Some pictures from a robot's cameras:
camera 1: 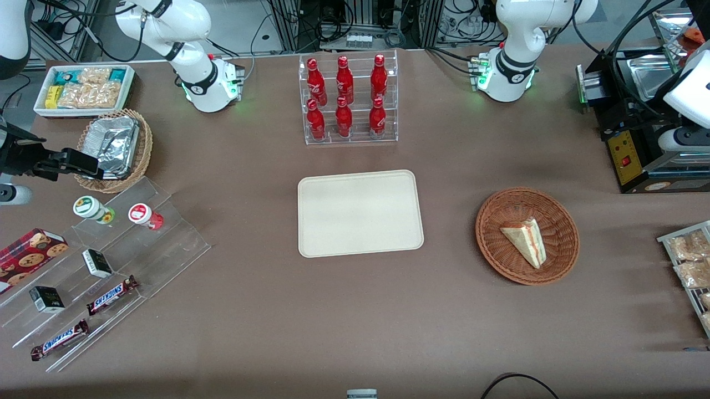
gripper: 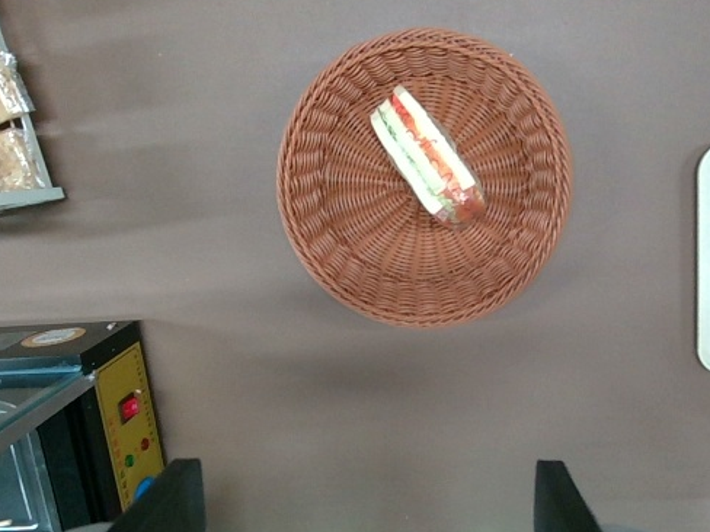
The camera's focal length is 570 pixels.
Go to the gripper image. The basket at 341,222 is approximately 29.1 cm in width.
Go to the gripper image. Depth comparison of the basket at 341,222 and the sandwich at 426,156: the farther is the basket.
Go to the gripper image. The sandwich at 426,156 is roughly 5.2 cm across.
